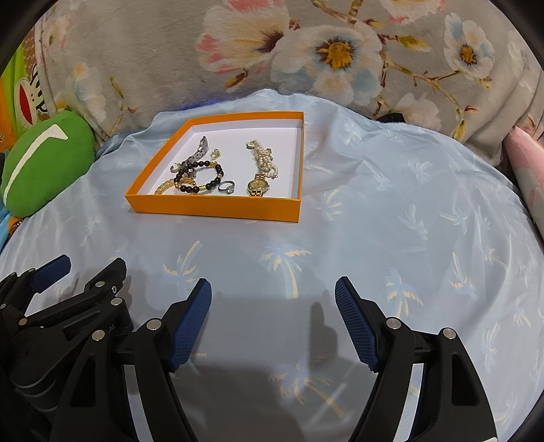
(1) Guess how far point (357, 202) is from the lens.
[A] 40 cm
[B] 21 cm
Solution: [B] 21 cm
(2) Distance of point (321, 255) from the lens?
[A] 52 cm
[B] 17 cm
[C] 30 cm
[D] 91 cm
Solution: [B] 17 cm
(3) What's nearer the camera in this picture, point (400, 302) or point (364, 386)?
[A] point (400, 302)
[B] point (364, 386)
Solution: [B] point (364, 386)
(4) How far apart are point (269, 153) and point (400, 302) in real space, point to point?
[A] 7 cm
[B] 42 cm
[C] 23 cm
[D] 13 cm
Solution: [C] 23 cm
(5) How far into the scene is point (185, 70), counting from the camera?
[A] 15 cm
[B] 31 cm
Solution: [B] 31 cm
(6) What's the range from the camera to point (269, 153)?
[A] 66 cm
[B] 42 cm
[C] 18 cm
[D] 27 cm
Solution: [D] 27 cm
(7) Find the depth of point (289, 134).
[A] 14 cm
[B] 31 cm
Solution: [B] 31 cm
